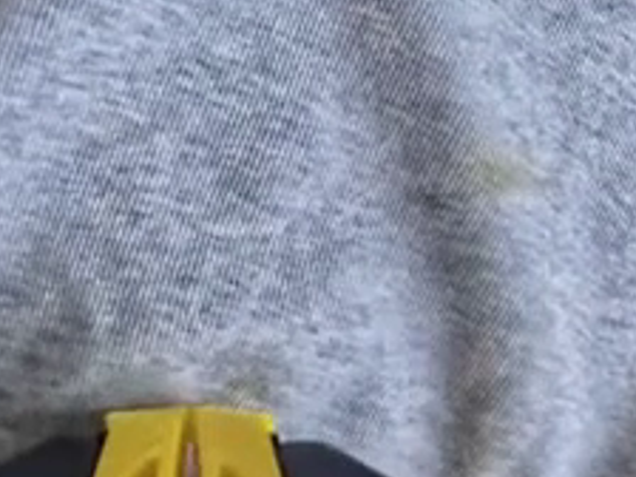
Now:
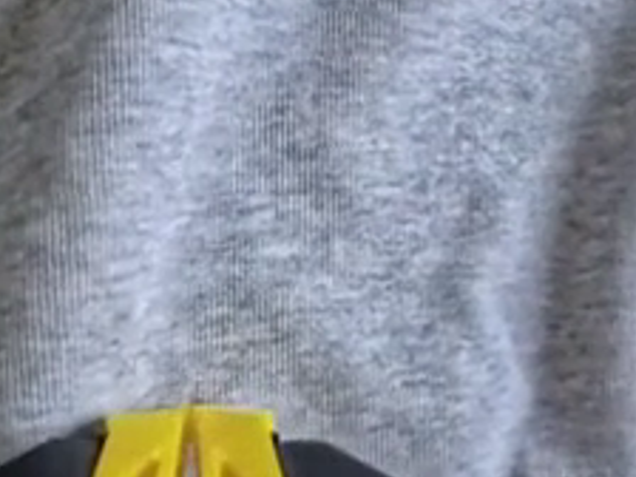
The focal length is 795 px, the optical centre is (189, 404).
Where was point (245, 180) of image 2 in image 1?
out of view
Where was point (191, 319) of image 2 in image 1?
out of view
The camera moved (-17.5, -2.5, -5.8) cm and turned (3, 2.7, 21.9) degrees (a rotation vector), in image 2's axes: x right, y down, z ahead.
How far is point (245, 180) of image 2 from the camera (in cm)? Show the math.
Same point in image 1: out of view, so can't triangulate
Depth ≈ 17.7 cm
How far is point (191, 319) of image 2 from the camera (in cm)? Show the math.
Same point in image 1: out of view, so can't triangulate
Depth ≈ 17.8 cm
